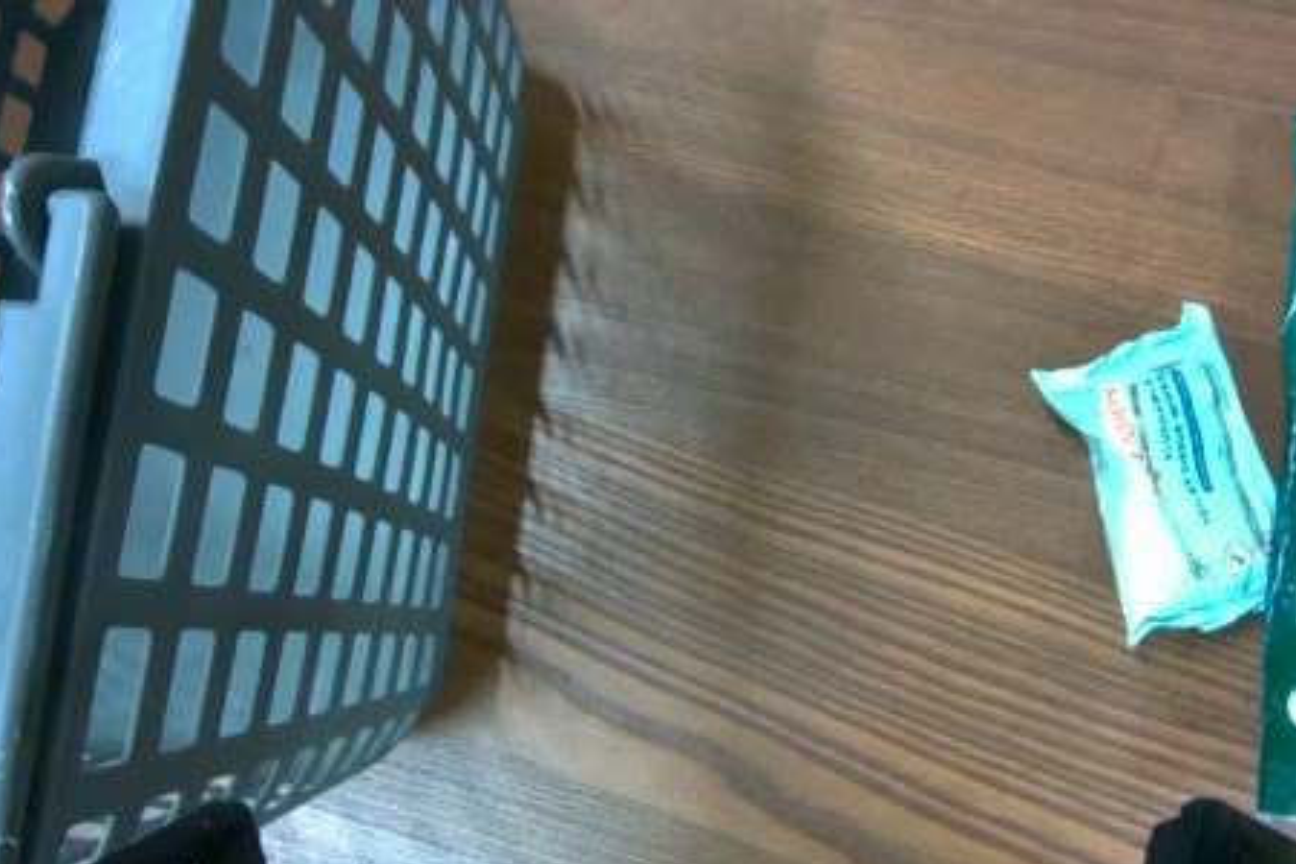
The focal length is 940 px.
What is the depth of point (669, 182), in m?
0.441
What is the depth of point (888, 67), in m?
0.438
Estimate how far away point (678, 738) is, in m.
0.401
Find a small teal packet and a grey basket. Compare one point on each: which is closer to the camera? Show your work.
Small teal packet: at (1153, 407), depth ≈ 36.2 cm
Grey basket: at (191, 635), depth ≈ 20.3 cm
Depths: 20.3 < 36.2
Answer: grey basket
